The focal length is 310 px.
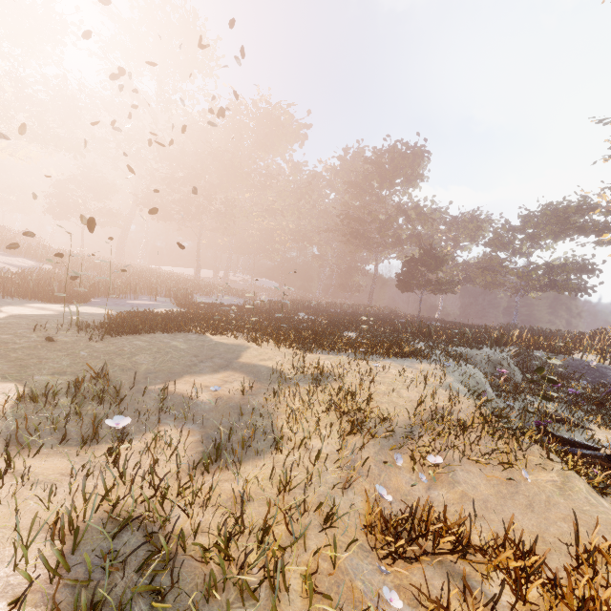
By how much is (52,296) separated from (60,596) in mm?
17226

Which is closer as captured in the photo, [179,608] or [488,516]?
[179,608]

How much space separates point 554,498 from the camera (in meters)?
4.82

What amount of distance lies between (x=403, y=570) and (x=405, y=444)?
2.64 m

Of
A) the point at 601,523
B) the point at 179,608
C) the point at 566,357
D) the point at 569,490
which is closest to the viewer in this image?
the point at 179,608

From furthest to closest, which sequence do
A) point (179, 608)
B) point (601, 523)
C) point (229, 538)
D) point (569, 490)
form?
1. point (569, 490)
2. point (601, 523)
3. point (229, 538)
4. point (179, 608)

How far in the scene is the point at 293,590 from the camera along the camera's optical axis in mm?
2752

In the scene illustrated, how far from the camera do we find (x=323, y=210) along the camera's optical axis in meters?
61.2

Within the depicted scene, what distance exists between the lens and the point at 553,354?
17.8 meters

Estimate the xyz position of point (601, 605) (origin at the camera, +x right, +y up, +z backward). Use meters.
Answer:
(2.64, -2.67, -2.72)

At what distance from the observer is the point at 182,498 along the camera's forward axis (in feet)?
10.7

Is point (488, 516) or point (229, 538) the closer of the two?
point (229, 538)

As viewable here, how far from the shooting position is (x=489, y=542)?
3.57 meters

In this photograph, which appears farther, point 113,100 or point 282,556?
point 113,100

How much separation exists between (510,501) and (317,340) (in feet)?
23.5

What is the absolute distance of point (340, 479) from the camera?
14.6 feet

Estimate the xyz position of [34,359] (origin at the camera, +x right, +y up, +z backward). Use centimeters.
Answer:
(-618, -123, -697)

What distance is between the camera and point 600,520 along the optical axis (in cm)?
437

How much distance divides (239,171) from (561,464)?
169 feet

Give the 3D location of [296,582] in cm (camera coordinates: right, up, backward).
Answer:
(-8, -257, -283)

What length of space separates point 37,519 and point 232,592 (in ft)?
6.87

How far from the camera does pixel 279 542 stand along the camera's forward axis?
10.5ft

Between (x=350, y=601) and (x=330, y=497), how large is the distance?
38.5 inches
